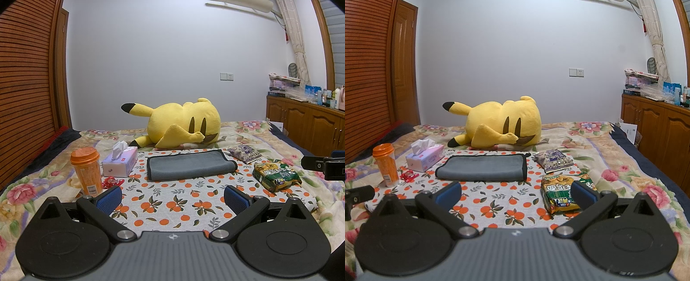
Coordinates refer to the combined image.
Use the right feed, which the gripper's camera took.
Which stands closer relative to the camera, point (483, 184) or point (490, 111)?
point (483, 184)

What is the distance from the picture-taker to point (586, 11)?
1.38 m

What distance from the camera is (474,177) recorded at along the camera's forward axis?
493mm

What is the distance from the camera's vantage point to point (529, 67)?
1.68 meters

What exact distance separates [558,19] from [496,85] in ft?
3.50

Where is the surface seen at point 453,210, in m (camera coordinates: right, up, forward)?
(-0.157, -0.170, 0.362)

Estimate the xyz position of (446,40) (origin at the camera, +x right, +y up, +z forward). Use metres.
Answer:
(-0.861, 1.219, 1.619)

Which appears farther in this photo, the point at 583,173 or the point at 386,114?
the point at 386,114

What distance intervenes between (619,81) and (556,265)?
6.888 feet

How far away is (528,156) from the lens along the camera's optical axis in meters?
0.67

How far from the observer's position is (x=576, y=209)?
0.35 metres

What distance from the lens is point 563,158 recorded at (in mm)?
580

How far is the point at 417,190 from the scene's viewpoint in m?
0.43

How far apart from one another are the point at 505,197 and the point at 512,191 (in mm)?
30

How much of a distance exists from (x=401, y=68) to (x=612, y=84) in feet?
8.16

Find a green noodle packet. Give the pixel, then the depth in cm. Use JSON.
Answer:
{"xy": [561, 193], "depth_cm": 36.4}

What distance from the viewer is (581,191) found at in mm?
100

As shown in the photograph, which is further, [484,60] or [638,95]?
[484,60]
